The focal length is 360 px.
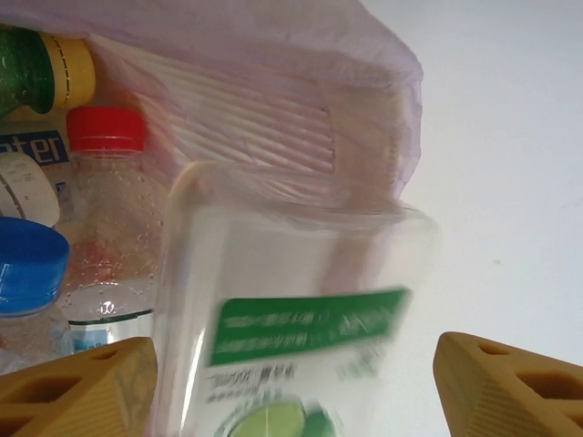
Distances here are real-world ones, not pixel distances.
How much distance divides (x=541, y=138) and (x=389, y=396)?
0.348 m

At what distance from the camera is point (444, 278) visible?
39.3cm

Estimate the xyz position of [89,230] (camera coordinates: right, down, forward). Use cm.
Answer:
(-9.3, 0.6, 16.8)

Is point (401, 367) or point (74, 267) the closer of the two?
point (74, 267)

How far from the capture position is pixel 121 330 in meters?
0.154

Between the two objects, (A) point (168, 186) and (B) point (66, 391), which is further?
(A) point (168, 186)

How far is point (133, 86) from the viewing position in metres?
0.153

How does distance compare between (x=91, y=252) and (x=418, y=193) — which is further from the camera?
(x=418, y=193)

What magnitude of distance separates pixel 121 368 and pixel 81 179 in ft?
0.414

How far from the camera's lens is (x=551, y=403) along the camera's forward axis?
58 mm

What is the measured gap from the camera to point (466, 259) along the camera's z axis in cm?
37.7

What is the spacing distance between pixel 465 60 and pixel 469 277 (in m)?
0.219

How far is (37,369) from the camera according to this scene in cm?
7.3

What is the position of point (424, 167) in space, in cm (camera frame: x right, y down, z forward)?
(14.6, -5.5, 37.9)

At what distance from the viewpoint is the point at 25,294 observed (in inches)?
4.15

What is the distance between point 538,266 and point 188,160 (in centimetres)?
35.0

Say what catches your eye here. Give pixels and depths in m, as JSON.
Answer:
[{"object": "blue cap", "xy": [27, 264], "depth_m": 0.104}, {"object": "yellow cap", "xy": [76, 73], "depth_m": 0.141}, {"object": "red-capped bottle", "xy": [105, 209], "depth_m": 0.173}]

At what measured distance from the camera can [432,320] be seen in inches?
16.17
